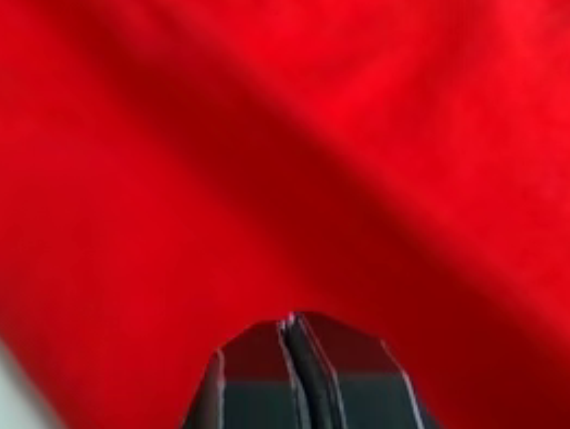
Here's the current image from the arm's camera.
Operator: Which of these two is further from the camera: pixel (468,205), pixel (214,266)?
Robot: pixel (468,205)
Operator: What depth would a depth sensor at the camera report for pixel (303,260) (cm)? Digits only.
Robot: 13.1
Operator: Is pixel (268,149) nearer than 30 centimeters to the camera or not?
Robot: Yep.
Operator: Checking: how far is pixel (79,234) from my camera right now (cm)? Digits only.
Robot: 13.2
